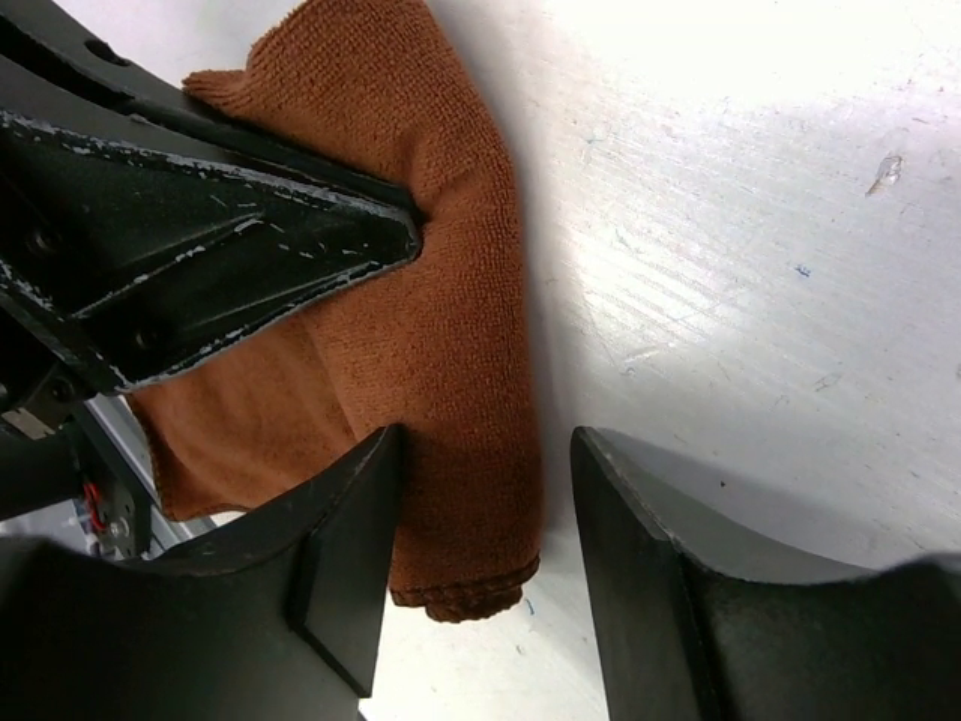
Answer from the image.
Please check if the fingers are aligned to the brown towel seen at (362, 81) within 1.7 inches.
No.
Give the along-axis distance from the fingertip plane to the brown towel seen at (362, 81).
2.0 inches.
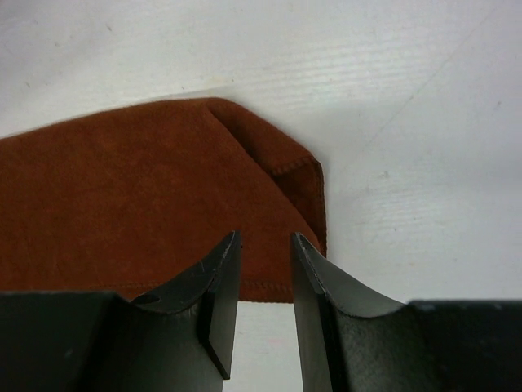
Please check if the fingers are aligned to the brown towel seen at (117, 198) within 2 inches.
No.
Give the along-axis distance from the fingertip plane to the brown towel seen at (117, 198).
3.0 inches.
